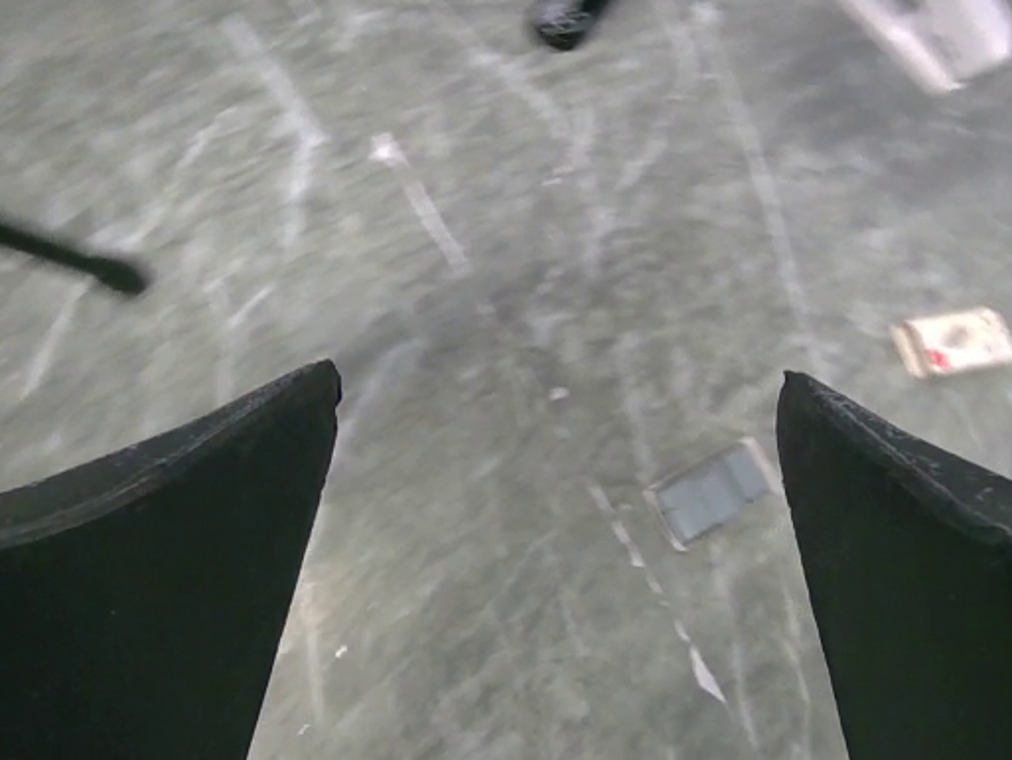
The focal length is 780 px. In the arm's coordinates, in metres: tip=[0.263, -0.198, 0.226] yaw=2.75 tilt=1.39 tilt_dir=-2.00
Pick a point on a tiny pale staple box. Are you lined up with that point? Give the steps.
Tiny pale staple box: at (963, 340)
Going straight down, the gripper lands at: (477, 569)
Error right in the picture ≈ 0.247 m
Error up in the picture ≈ 0.122 m
Picture right, in the arm's axes = (cos(yaw), sin(yaw)) = (cos(2.75), sin(2.75)) = (-0.924, 0.382)
Picture up, in the arm's axes = (-sin(yaw), cos(yaw)) = (-0.382, -0.924)
Move = error right × picture right + error up × picture up = 0.247 × (-0.924, 0.382) + 0.122 × (-0.382, -0.924) = (-0.275, -0.018) m
New position = tip + move = (0.263, -0.198) + (-0.275, -0.018) = (-0.012, -0.216) m
Length of the move = √((-0.275)² + (-0.018)²) = 0.276 m
Lined up (within 0.02 m)? 0.276 ≥ 0.02, so no
